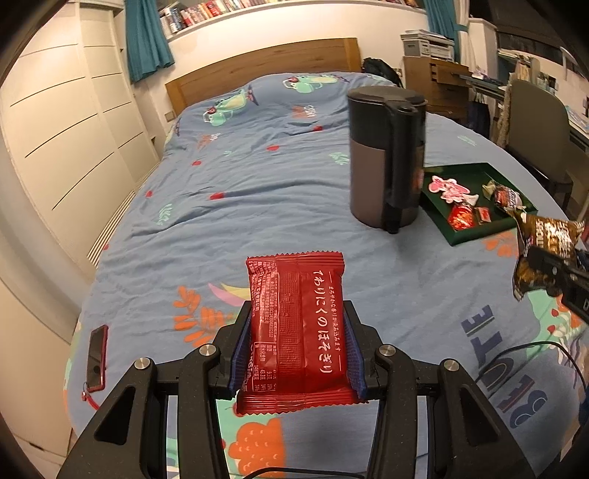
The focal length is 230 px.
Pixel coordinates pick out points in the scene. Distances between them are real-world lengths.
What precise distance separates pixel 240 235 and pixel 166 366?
385mm

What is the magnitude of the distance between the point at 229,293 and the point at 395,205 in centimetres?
28.7

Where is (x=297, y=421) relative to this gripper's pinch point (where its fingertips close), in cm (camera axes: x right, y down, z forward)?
(0.3, 16.3, 7.4)

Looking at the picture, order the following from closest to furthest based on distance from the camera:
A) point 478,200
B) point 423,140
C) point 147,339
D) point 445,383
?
point 445,383 → point 423,140 → point 147,339 → point 478,200

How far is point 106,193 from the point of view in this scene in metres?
0.91

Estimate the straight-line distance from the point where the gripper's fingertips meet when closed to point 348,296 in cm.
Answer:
19.7

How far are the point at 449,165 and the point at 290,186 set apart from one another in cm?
41.4

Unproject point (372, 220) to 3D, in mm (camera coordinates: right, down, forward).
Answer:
(141, -51, 396)

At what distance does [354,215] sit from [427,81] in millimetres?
1750

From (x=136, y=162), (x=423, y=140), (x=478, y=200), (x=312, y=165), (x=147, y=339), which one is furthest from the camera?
(x=136, y=162)

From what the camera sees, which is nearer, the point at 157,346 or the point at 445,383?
the point at 445,383

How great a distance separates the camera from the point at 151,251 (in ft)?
1.54

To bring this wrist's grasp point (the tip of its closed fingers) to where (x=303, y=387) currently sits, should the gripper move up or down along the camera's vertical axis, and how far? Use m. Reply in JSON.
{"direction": "down", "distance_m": 0.023}

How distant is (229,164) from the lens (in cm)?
71.4

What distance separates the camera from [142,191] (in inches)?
31.01

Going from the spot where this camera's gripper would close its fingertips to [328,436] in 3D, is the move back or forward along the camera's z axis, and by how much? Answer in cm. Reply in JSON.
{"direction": "forward", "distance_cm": 5.5}

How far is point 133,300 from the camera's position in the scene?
38.6cm

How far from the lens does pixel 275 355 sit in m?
0.09

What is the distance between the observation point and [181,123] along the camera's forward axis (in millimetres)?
1165

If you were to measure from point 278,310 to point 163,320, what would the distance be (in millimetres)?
339

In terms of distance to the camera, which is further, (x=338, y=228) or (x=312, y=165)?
(x=312, y=165)

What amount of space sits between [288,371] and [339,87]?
4.466 ft

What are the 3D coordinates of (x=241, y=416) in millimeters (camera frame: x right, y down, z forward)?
(-67, 205, 216)

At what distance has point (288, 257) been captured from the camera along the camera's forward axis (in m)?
0.12

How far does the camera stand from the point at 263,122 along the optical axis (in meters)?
1.05

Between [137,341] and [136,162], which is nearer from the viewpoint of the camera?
[137,341]

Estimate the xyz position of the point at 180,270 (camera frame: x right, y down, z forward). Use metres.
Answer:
(-0.230, 0.043, 0.408)
